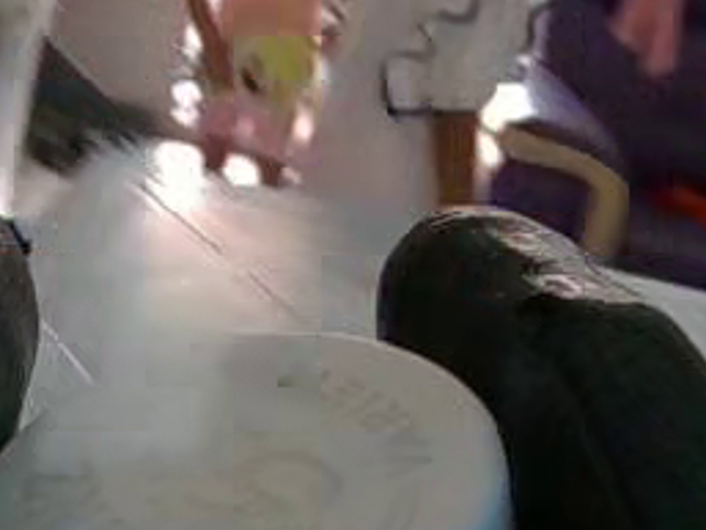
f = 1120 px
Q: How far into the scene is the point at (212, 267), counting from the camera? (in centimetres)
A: 50.7 cm
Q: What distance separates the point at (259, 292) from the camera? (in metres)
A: 0.492 m
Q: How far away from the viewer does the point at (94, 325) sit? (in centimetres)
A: 42.8 cm
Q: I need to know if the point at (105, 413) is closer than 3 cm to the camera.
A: Nope
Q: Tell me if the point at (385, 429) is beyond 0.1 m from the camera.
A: Nope
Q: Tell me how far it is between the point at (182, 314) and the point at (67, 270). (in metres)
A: 0.059 m
